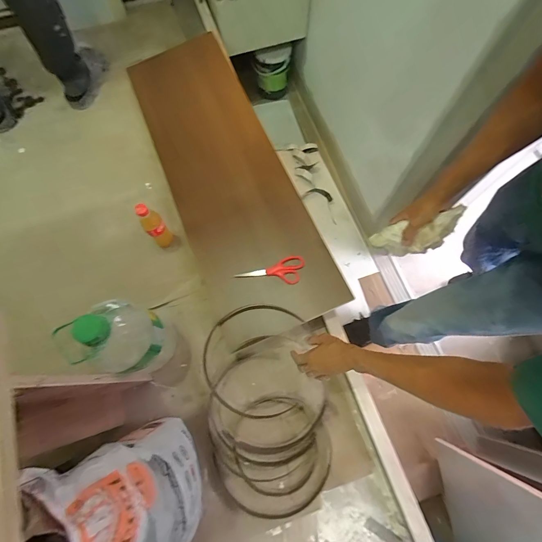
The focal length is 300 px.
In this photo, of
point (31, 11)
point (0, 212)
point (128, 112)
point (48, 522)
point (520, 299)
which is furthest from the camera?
point (128, 112)

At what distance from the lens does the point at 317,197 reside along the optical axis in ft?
4.446

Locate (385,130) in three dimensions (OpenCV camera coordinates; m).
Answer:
(0.352, -0.433, 0.937)

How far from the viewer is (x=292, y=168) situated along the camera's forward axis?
140.0 centimetres

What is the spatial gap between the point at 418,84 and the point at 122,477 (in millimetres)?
1100

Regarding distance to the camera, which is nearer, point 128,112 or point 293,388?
point 293,388

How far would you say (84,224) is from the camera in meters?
0.918

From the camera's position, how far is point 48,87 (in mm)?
1094

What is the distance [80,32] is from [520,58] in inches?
54.95

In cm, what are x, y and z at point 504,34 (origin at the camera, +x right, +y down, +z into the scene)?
(39.5, -40.0, 51.4)

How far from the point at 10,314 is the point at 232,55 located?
1177 millimetres

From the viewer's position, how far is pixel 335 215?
1332mm

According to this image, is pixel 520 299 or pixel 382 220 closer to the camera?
pixel 520 299

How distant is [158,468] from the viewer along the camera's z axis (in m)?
0.521

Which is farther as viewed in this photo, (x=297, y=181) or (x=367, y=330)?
(x=297, y=181)

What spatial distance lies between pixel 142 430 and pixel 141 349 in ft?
0.606

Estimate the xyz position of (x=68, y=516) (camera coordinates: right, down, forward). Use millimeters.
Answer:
(-213, 257, 319)

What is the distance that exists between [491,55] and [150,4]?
1.247 meters

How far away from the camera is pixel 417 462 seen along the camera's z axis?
40.29 inches

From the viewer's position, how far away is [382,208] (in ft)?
3.637

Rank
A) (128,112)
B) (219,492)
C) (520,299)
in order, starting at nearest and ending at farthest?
(520,299) → (219,492) → (128,112)

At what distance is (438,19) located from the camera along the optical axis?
73.9cm

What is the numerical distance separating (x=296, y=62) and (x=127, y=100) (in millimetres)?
766
